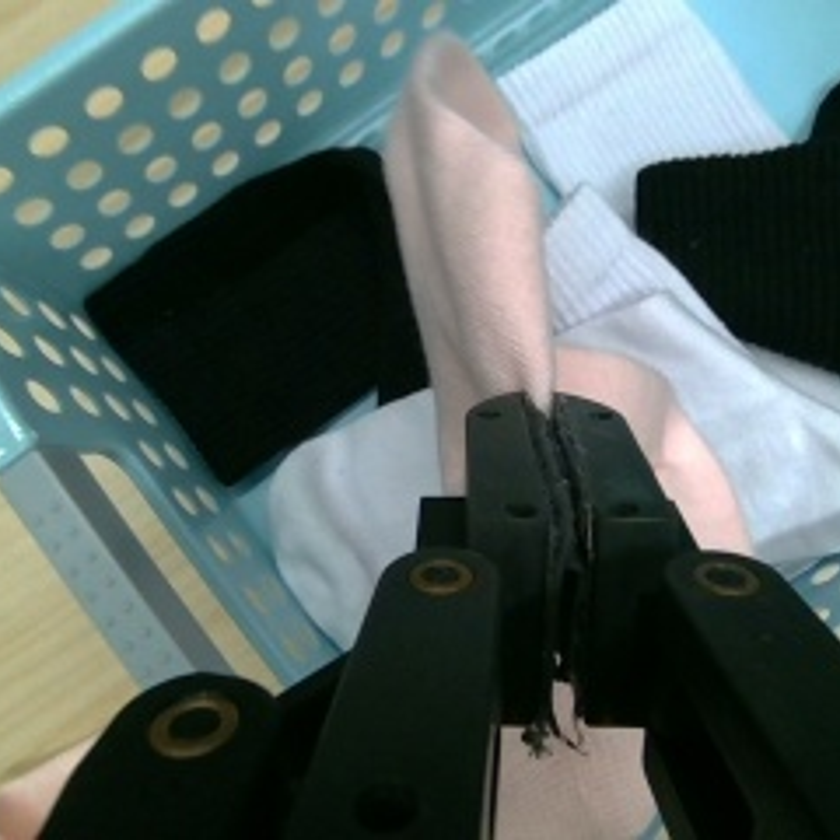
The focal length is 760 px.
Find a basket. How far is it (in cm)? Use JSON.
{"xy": [187, 96], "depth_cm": 18.5}
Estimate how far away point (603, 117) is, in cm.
23.5
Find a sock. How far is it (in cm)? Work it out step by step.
Pixel: (246, 316)
Endpoints: (217, 203), (328, 417)
Size in pixels = sqrt((328 - 217)**2 + (417 - 203)**2) = 241 px
True size ~ 7.2 cm
Distance from the camera = focal length * true size / size in pixels = 760 * 7.2 / 241 = 22.7 cm
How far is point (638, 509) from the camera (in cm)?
8.6
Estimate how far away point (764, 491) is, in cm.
20.1
